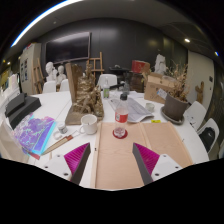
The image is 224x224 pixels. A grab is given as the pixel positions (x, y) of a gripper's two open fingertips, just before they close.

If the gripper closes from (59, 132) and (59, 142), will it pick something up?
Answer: No

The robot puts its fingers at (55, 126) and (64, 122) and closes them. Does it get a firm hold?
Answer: No

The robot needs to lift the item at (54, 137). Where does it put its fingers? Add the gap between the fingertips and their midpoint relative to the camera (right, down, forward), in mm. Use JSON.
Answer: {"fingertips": [[56, 129], [68, 127]], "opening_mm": 84, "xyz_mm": [-308, 103, 463]}

